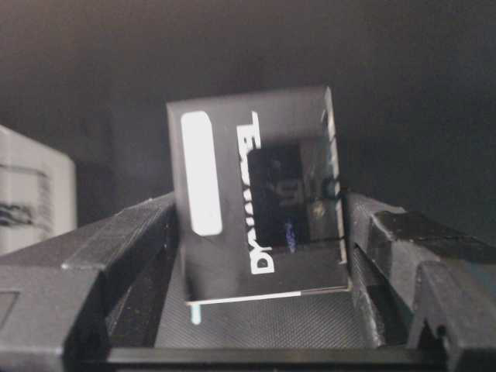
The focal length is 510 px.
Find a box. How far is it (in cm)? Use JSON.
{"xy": [256, 168], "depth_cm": 14.4}
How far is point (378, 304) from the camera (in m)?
0.136
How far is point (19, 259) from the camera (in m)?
0.093
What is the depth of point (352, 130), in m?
0.205
